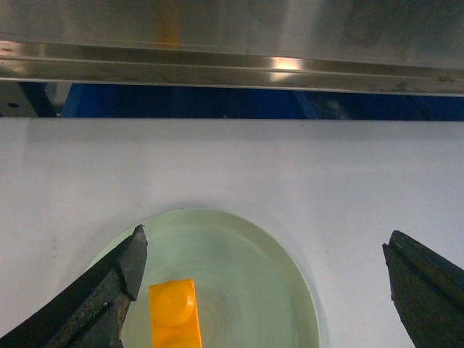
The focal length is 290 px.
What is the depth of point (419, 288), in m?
0.084
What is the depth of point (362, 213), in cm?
30.5
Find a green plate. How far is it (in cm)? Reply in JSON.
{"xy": [254, 296], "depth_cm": 23.8}
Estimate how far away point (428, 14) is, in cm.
22.7
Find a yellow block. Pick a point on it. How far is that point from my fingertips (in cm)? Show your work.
Where the fingertips would meet: pixel (263, 246), depth ≈ 10.0 cm
Yellow block: pixel (172, 299), depth ≈ 17.3 cm
Forward = object depth - fingertip depth = 17.3 - 10.0 = 7.3 cm
Right of the fingertips ≈ -4.7 cm
Down from the fingertips ≈ 4.8 cm
Total distance = √(forward² + right² + down²) = √(7.3² + (-4.7)² + 4.8²) = 9.9 cm
